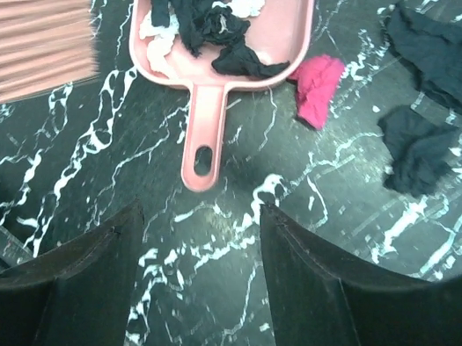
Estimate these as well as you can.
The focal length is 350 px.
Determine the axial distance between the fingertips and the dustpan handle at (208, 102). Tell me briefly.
About 4.8 in, forward only.

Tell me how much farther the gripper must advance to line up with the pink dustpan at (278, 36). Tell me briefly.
Approx. 6.7 in.

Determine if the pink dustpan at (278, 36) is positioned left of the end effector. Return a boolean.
false

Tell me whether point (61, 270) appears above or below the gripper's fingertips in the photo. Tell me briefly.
Point (61, 270) appears below the gripper's fingertips in the photo.

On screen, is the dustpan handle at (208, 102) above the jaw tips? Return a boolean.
True.

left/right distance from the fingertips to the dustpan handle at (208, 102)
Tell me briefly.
Estimate: 0.2 in to the right.

